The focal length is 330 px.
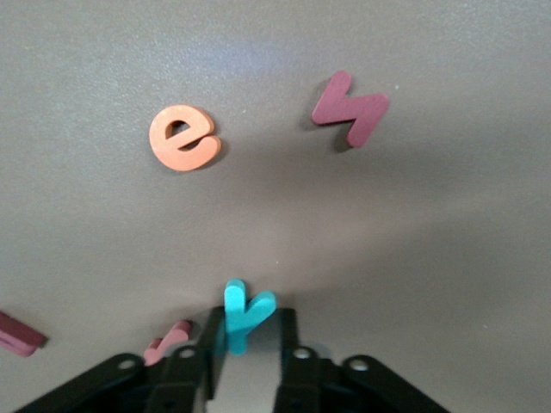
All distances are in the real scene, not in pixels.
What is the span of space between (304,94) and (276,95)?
1.1 cm

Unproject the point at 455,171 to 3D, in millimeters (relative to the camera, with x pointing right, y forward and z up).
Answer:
(76, 142, 16)

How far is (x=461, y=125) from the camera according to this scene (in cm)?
13.8

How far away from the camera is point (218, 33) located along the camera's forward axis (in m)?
0.13

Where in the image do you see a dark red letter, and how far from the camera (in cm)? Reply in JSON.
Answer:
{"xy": [349, 110], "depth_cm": 12.9}

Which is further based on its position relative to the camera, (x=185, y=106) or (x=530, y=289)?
(x=530, y=289)

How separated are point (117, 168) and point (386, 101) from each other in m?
0.11

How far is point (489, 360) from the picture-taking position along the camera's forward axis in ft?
0.54

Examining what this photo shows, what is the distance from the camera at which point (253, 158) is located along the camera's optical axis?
14.1 centimetres

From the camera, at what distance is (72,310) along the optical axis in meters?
0.16

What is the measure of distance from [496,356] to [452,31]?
152 millimetres

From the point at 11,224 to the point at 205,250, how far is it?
0.09 metres

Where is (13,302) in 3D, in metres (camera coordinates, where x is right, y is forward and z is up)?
(-0.125, 0.156, -0.045)

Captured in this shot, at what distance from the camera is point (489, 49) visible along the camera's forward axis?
0.13 meters

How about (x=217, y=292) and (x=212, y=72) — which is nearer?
(x=212, y=72)

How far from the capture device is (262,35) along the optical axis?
0.13 metres

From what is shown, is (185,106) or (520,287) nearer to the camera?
(185,106)

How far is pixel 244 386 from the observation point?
0.549ft
